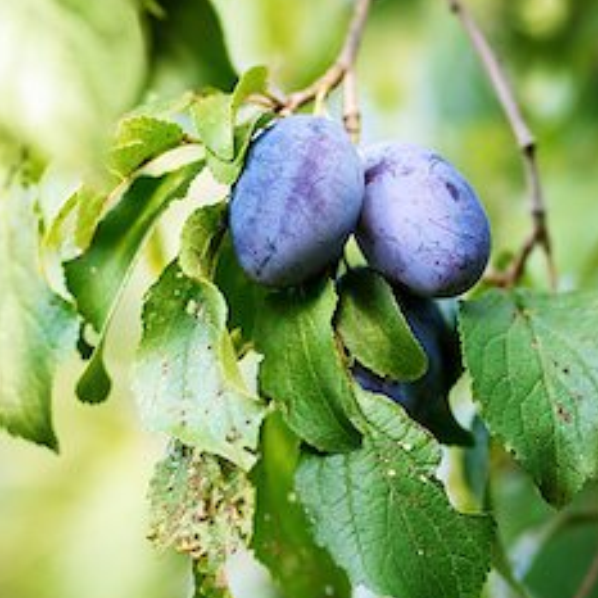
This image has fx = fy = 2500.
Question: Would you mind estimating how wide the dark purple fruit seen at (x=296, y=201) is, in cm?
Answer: 2.9

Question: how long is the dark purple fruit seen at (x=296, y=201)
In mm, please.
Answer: 41

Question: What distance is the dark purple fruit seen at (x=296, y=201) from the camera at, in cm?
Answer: 57.1

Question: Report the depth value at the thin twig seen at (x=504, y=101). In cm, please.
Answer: 69.5

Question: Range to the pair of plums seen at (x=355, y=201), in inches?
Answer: 23.1

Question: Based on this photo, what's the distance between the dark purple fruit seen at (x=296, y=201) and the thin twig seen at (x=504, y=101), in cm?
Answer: 14.2

